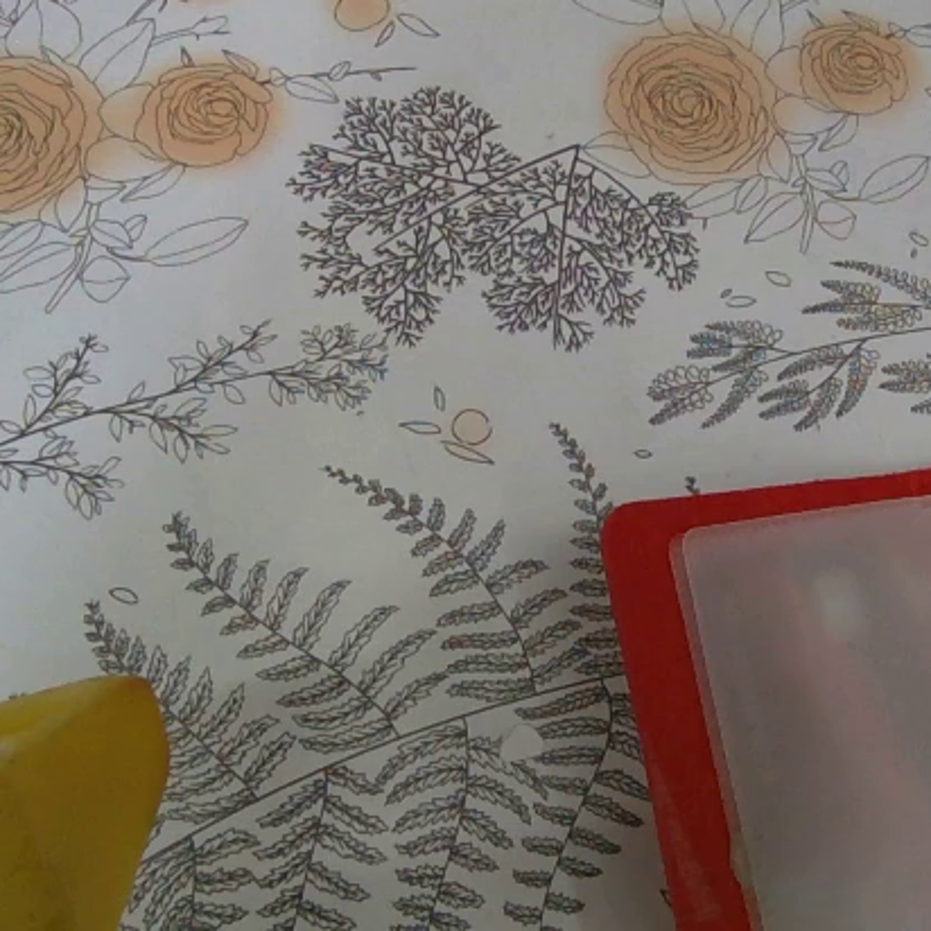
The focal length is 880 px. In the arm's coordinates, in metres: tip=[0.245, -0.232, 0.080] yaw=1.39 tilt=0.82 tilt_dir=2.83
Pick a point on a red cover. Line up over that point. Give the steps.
Red cover: pixel (638, 536)
Spot straight below the gripper: (550, 717)
Error right in the image ≈ 0.015 m
Error up in the image ≈ 0.030 m
Image right, in the arm's axes = (cos(yaw), sin(yaw)) = (cos(1.39), sin(1.39)) = (0.180, 0.984)
Image up, in the arm's axes = (-sin(yaw), cos(yaw)) = (-0.984, 0.180)
Move = error right · image right + error up · image up = 0.015 · (0.180, 0.984) + 0.030 · (-0.984, 0.180) = (-0.027, 0.020) m
Target = tip + move = (0.245, -0.232) + (-0.027, 0.020) = (0.218, -0.212) m
Length of the move = √((-0.027)² + 0.020²) = 0.034 m
Lined up before moving (within 0.02 m)? 0.034 ≥ 0.02, so no
